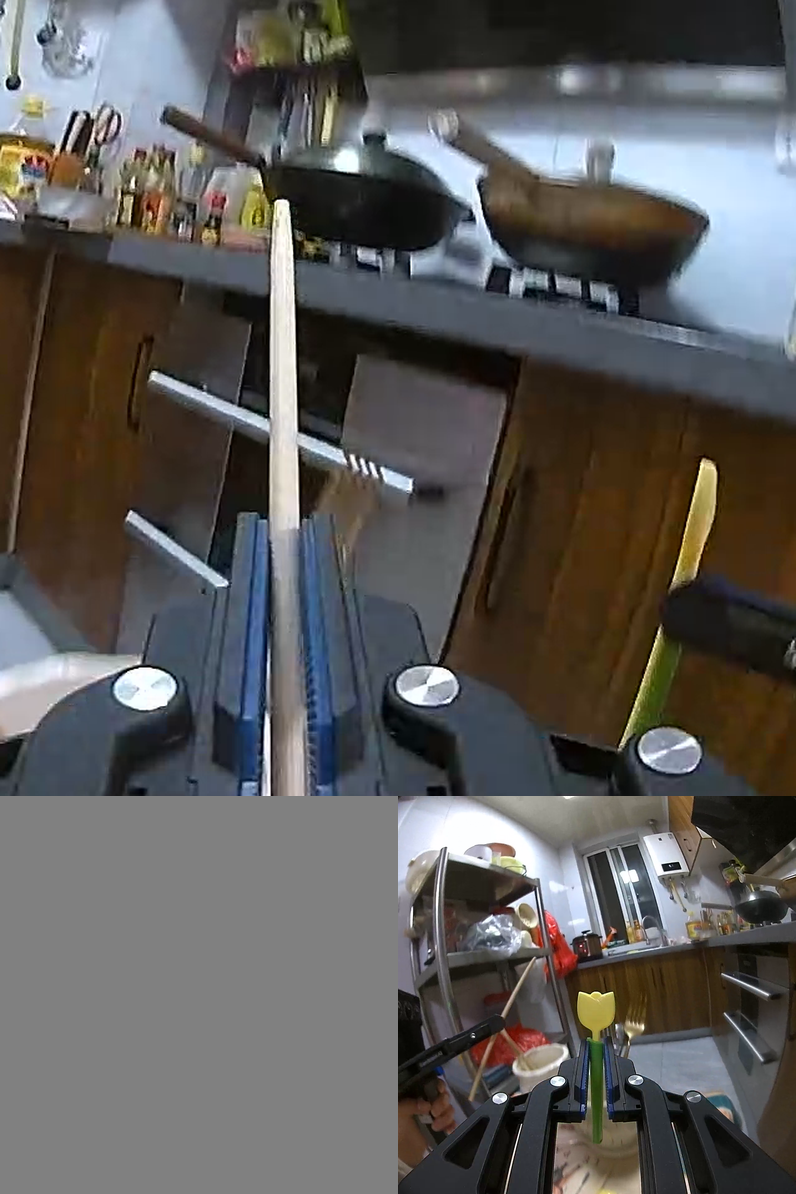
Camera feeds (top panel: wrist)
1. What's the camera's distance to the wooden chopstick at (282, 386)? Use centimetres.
15.2 centimetres
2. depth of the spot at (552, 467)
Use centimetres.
67.1 centimetres
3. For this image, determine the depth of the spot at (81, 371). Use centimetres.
126.6 centimetres
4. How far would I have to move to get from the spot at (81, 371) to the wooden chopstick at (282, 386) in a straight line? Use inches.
48.6 inches
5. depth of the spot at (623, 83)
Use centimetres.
116.7 centimetres
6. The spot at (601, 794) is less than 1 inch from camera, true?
no
